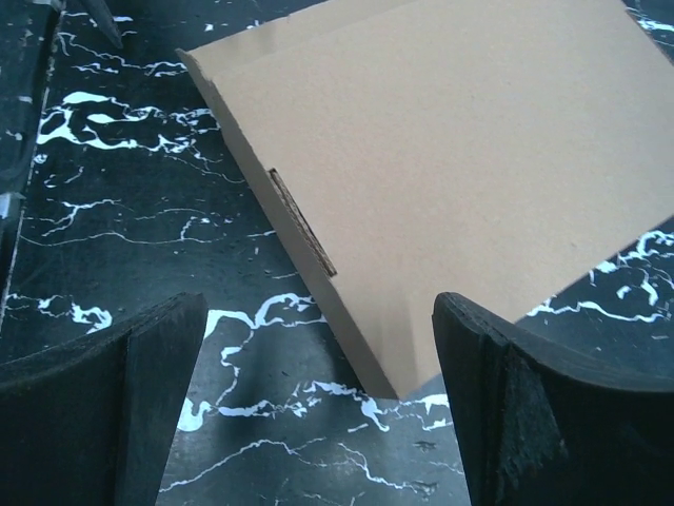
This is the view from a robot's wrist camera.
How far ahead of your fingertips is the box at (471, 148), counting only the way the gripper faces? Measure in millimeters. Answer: 98
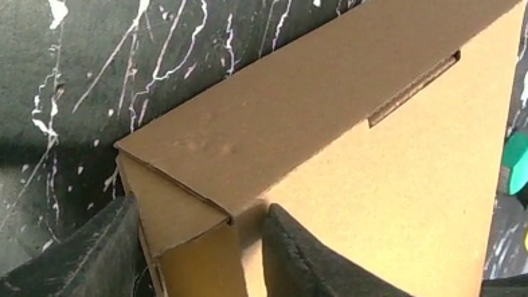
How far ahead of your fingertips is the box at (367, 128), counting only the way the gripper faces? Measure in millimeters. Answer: 35
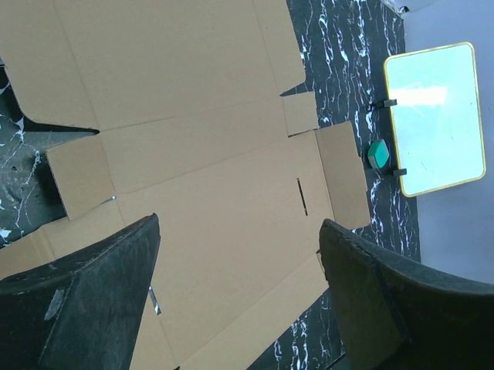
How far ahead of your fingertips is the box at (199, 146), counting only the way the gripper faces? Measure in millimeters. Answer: 167
